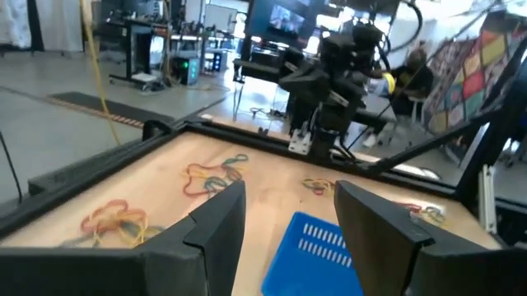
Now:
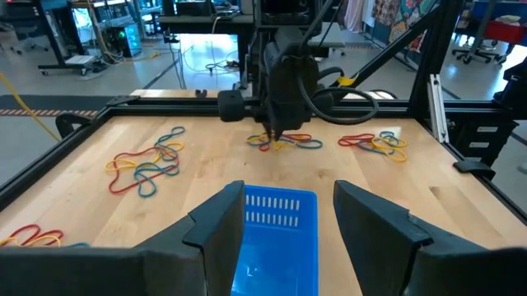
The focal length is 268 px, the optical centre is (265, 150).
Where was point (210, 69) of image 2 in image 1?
[254, 112]
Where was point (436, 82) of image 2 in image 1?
[488, 174]
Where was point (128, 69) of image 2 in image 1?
[181, 95]
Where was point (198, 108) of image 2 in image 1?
[259, 142]
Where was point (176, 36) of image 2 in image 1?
[244, 78]
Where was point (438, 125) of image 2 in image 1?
[486, 214]
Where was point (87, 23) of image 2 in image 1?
[158, 49]
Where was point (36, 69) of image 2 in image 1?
[107, 77]
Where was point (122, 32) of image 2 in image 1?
[186, 63]
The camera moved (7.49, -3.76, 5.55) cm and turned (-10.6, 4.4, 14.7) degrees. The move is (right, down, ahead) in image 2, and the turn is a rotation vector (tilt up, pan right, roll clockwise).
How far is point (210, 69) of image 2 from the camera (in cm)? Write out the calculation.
Same point in image 1: (254, 112)
Lens distortion: small
Corrected for the turn = (254, 112) rotated by (10.6, -4.4, -14.7) degrees = (216, 67)
Disparity in x = 216 - 210 = 6 px, too small to triangulate
Estimated depth ≈ 352.8 cm
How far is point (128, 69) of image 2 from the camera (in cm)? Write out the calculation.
Same point in image 1: (181, 95)
Lens distortion: small
Corrected for the turn = (181, 95) rotated by (10.6, -4.4, -14.7) degrees = (134, 67)
Disparity in x = 134 - 128 = 6 px, too small to triangulate
Estimated depth ≈ 380.3 cm
